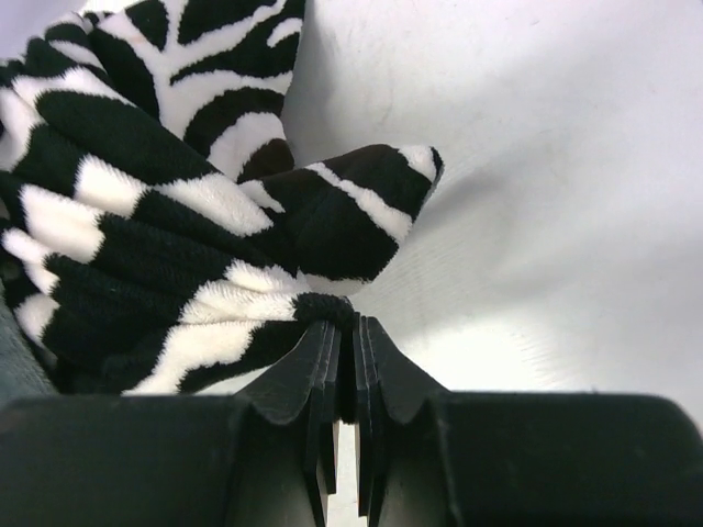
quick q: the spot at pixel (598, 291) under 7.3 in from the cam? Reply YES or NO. NO
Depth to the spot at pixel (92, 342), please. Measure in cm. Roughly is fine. 19 cm
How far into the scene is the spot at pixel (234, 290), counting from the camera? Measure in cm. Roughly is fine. 17 cm
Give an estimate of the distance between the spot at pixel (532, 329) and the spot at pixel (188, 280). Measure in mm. 266 mm
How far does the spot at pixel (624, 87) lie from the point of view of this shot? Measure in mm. 297 mm
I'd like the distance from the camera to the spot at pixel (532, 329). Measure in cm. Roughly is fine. 34 cm
